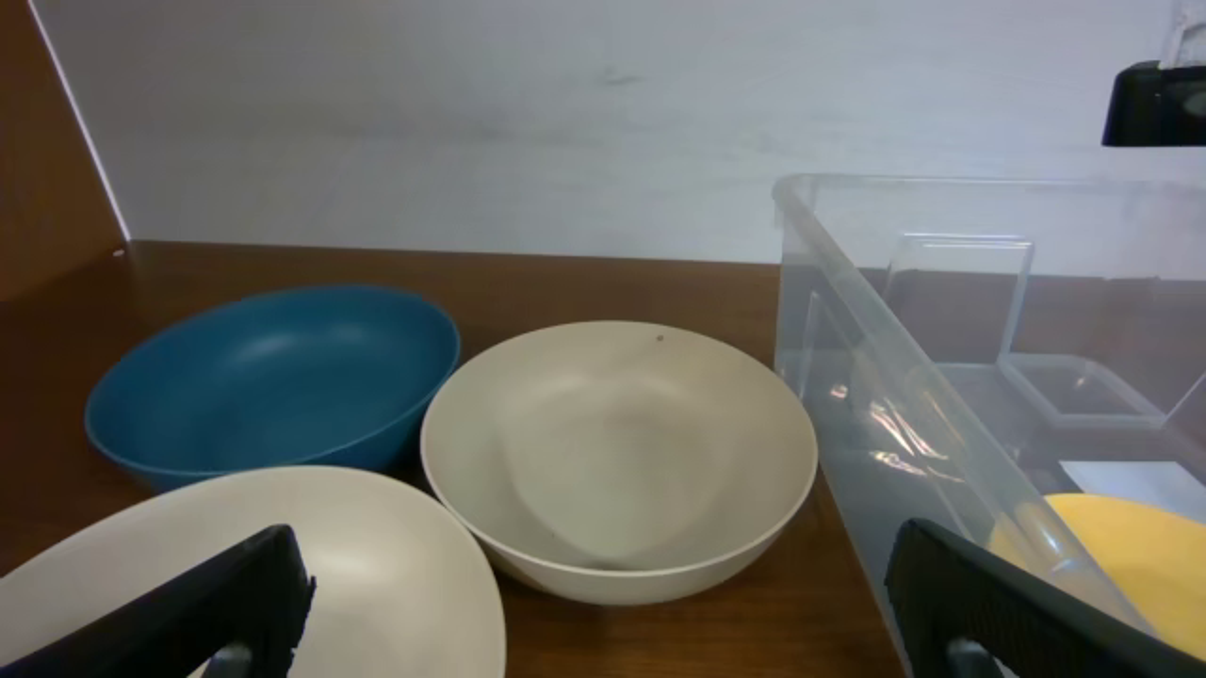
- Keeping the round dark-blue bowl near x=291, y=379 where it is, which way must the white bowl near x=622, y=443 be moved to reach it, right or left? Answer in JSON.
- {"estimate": "left"}
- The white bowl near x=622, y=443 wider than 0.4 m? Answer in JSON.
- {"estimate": false}
